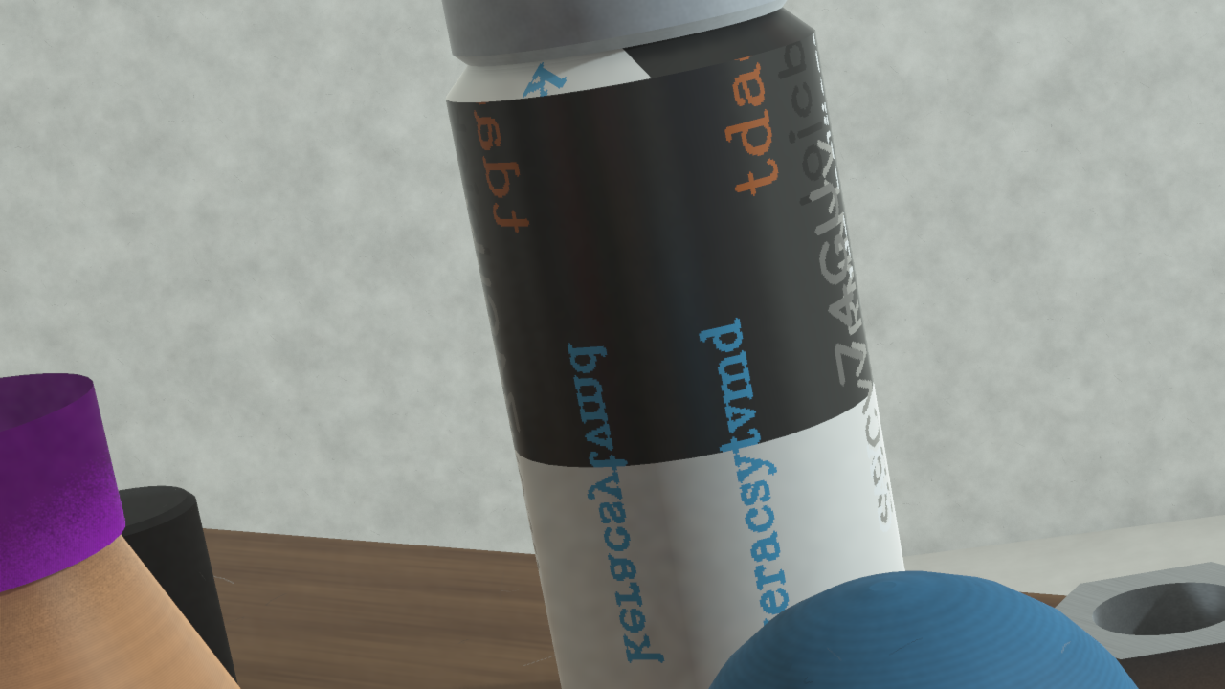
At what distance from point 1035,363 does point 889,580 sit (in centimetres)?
315.7

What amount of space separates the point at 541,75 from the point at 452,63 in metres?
3.038

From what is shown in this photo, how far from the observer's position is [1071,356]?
337.0cm

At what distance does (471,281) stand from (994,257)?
726 mm

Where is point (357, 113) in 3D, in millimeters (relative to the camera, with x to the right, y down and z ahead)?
(-354, -321, 3435)

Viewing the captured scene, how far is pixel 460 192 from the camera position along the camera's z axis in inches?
135.44

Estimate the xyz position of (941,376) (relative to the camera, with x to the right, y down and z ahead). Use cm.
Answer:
(45.2, 4.4, 340.2)

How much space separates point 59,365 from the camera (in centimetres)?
358.4

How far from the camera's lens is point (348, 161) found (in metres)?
3.453

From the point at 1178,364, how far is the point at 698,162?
306.1 centimetres

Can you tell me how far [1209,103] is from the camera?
128.63 inches

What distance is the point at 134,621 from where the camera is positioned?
0.701 ft

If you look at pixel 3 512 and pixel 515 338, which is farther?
pixel 515 338

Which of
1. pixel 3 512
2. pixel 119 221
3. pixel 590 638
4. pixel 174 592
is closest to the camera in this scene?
pixel 3 512

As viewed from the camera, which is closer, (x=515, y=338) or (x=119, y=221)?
(x=515, y=338)

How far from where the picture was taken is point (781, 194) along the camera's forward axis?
1.291 feet

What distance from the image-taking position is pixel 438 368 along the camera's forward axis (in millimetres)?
3503

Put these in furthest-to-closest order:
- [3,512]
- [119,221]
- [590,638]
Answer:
[119,221], [590,638], [3,512]

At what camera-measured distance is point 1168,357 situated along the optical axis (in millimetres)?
3352

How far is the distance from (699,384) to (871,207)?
9.830 ft

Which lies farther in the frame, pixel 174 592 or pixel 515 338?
pixel 174 592

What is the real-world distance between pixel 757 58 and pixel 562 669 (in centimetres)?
11.1

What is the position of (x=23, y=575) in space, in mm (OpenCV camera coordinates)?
(-49, 19, 206)
